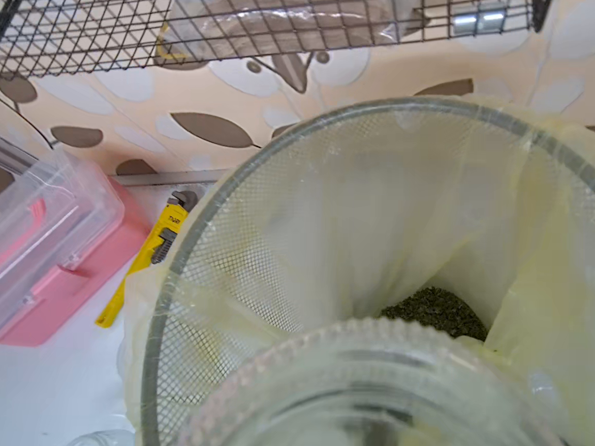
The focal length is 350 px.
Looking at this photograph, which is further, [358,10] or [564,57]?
[564,57]

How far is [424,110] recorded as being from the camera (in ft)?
0.69

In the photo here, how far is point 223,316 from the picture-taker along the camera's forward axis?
24.7 centimetres

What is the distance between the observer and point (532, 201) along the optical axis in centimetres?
18.1

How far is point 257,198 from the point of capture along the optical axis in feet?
0.83

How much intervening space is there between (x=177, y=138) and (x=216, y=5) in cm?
44.6

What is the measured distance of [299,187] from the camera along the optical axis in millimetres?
266

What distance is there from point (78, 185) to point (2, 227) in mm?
126

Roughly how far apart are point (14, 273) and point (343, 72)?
532 millimetres

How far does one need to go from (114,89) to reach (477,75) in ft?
1.60

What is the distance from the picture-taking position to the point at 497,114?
0.19m

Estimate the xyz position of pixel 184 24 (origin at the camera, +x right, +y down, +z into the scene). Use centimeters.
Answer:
(-5.7, -9.9, 20.6)

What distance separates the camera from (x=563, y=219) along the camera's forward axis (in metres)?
0.16

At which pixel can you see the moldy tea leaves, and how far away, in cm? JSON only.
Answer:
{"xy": [433, 312], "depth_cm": 39.4}

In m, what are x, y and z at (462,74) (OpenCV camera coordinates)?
(0.193, -0.161, 0.381)

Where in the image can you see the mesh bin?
(174, 278)

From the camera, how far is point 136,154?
689mm

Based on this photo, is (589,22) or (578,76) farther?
(578,76)

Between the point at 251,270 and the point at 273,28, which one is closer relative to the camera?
the point at 273,28
